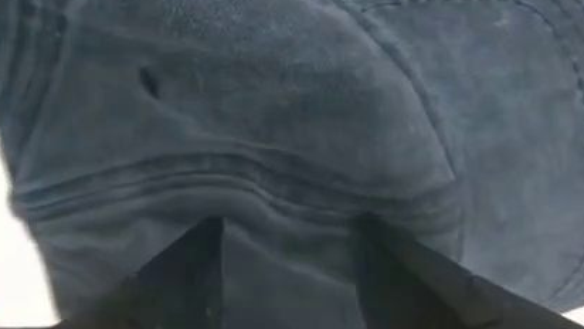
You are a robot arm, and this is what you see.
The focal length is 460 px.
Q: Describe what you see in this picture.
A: A close view shows a dark grey fabric item with stitched seams, possibly a hat, filling most of the frame above two dark gripper fingers, with a bright white surface showing at the edges.
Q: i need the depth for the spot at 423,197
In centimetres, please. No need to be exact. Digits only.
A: 11
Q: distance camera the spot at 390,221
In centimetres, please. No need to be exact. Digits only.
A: 11
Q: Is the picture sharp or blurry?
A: Somewhat blurry
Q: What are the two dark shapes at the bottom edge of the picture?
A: They look like the gripper's two fingers.
